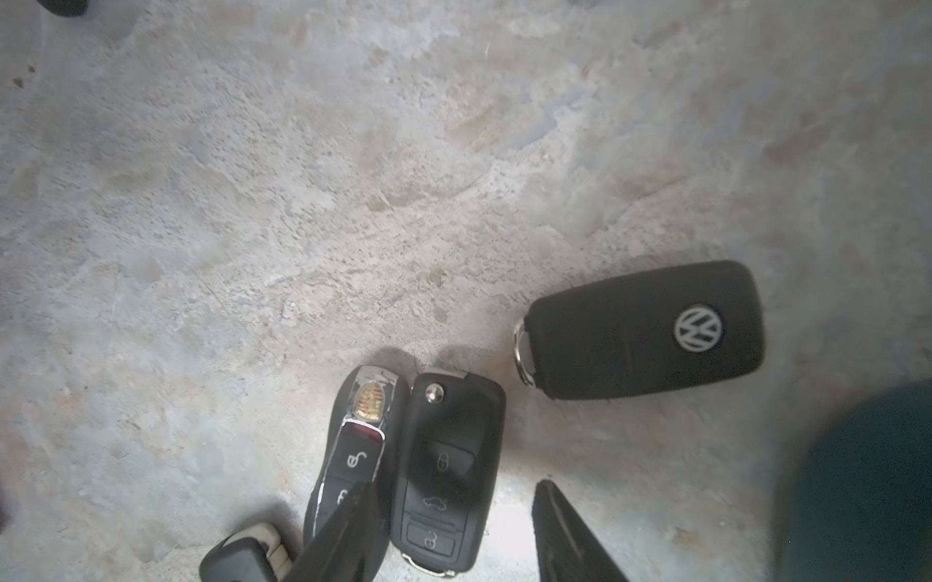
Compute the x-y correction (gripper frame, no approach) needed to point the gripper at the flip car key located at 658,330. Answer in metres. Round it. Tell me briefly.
Go 0.06 metres right and 0.04 metres up.
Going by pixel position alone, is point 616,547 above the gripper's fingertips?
No.
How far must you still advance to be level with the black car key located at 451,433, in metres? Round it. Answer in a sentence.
Measured along the approach axis, the fingertips are short of the black car key located at 451,433 by 0.02 metres.
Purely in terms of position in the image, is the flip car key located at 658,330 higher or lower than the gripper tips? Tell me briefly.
In the image, the flip car key located at 658,330 appears higher than the gripper tips.
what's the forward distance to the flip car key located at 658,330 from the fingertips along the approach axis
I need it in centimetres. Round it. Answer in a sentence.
Only counting the approach direction, the flip car key located at 658,330 is forward of the fingertip plane by 2 centimetres.
